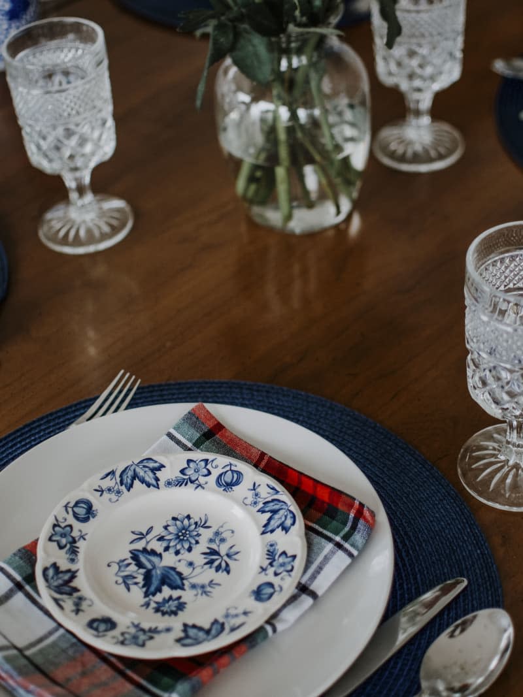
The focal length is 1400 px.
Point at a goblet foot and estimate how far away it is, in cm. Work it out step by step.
Pixel: (85, 225)
Opposite edges: (38, 235), (133, 216)
Size in pixels = sqrt((133 - 38)**2 + (235 - 216)**2) = 97 px
Real size ~ 8.3 cm
Distance from the camera = focal length * real size / size in pixels = 1400 * 8.3 / 97 = 119.8 cm
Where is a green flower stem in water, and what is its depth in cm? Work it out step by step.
Pixel: (297, 141)
Opposite edges: (286, 225), (308, 36)
Size in pixels = sqrt((308 - 286)**2 + (225 - 36)**2) = 190 px
Real size ~ 15.5 cm
Distance from the camera = focal length * real size / size in pixels = 1400 * 15.5 / 190 = 114.2 cm
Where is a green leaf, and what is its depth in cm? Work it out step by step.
Pixel: (216, 53)
Opposite edges: (196, 107), (227, 21)
Size in pixels = sqrt((227 - 196)**2 + (107 - 21)**2) = 91 px
Real size ~ 7.0 cm
Distance from the camera = focal length * real size / size in pixels = 1400 * 7.0 / 91 = 107.7 cm
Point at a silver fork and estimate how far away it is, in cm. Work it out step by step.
Pixel: (112, 398)
Opposite edges: (69, 426), (136, 378)
Size in pixels = sqrt((136 - 69)**2 + (426 - 378)**2) = 82 px
Real size ~ 6.0 cm
Distance from the camera = focal length * real size / size in pixels = 1400 * 6.0 / 82 = 102.4 cm
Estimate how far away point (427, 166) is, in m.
1.256
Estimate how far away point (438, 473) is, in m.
0.954
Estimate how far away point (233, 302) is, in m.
1.124
